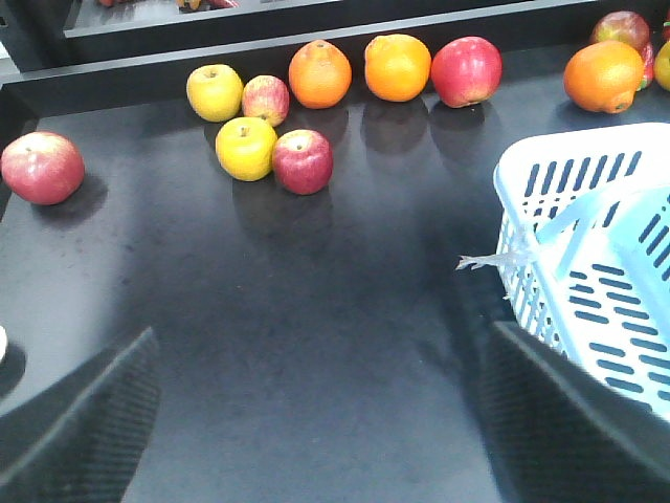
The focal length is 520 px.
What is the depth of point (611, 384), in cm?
47.0
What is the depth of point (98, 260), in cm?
61.1
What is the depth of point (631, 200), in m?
0.527
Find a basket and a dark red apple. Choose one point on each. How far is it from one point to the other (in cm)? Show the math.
Basket: at (589, 288), depth ≈ 53.3 cm
Dark red apple: at (304, 152), depth ≈ 61.0 cm
Gap in the image plane ≈ 32.9 cm
Depth gap = 61.0 - 53.3 = 7.7 cm
Total distance = √(gap in the image plane² + depth gap²) = √(32.9² + 7.7²) = 33.8 cm
